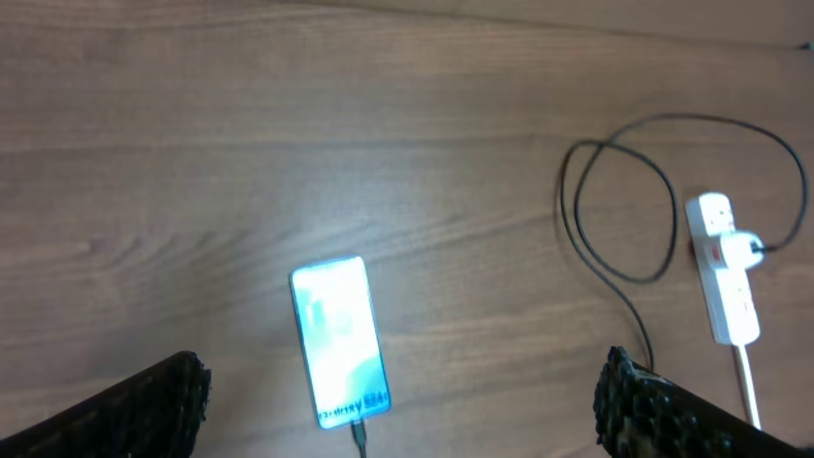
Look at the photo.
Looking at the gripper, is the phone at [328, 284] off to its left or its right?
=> left
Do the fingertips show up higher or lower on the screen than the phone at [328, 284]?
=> lower
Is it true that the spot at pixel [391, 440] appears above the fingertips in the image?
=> no
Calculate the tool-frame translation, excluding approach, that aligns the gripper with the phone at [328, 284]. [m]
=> 0.080 m to the left, 0.162 m down
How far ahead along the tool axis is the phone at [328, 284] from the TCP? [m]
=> 0.282 m
